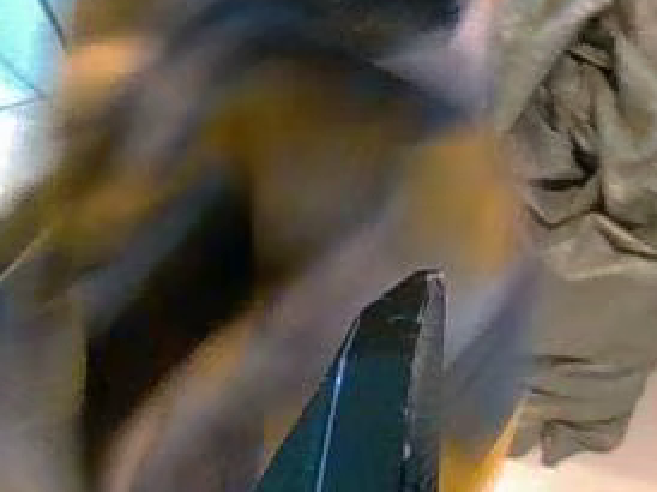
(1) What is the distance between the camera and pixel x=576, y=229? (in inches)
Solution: 35.8 inches
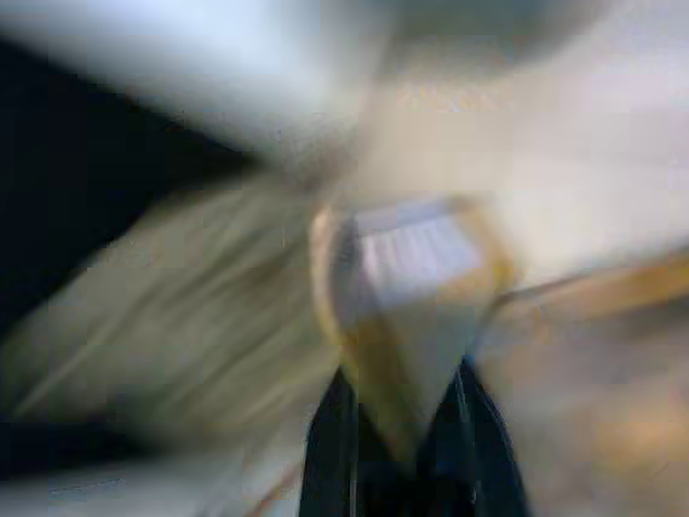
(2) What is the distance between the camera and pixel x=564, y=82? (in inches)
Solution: 35.1 inches
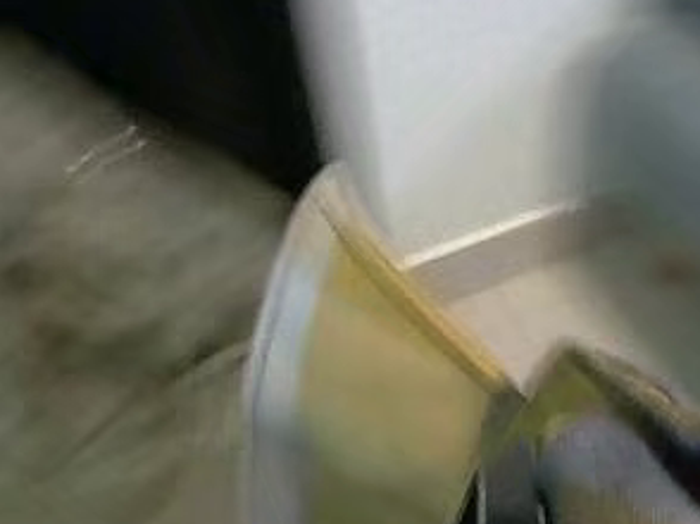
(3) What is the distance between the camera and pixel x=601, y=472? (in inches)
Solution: 3.5 inches
